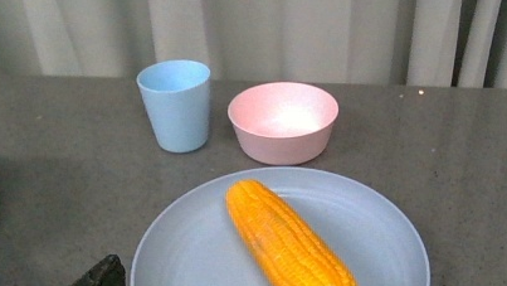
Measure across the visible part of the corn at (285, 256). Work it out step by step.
Real span ≈ 4.8 cm
Endpoints: (265, 274), (313, 232)
Span in the image = √((313 - 265)² + (274 - 232)²) = 64 px
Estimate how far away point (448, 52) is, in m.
0.665
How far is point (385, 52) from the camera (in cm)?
69.6
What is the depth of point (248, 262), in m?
0.413
